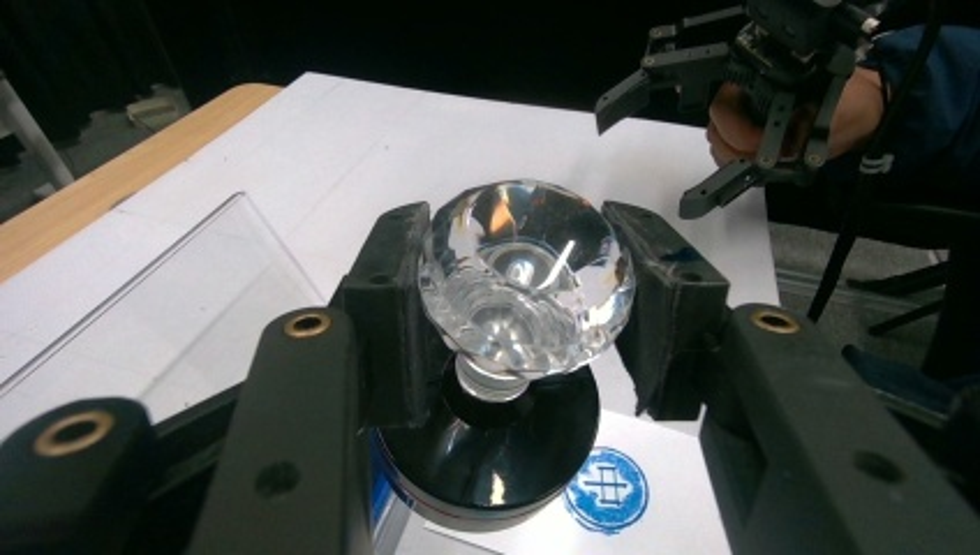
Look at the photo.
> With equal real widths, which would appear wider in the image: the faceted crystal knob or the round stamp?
the faceted crystal knob
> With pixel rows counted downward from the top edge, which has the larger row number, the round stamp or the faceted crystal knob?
the round stamp
